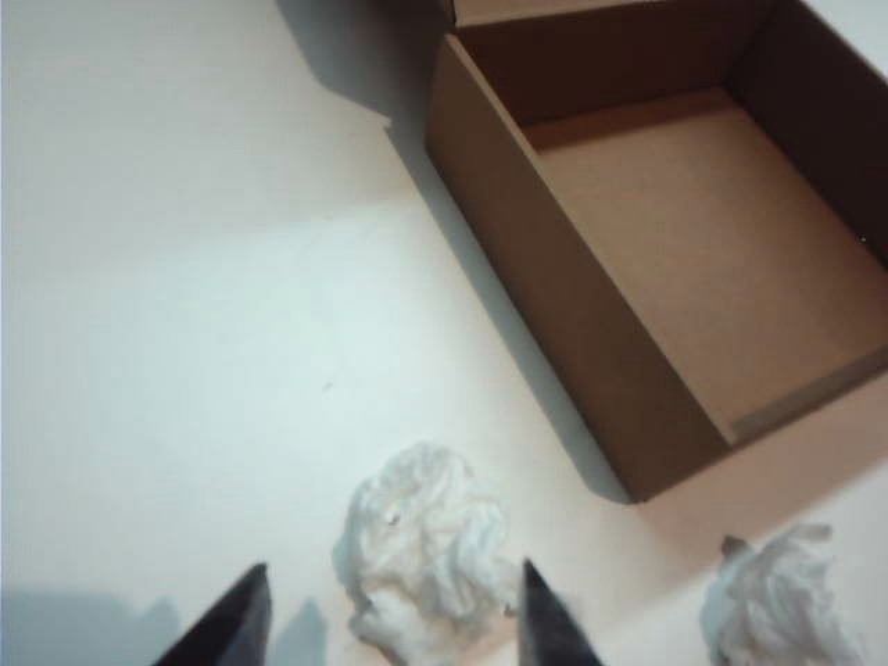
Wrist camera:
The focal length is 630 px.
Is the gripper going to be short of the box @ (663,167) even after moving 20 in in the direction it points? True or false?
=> False
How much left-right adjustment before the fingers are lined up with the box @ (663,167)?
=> 0.114 m to the right
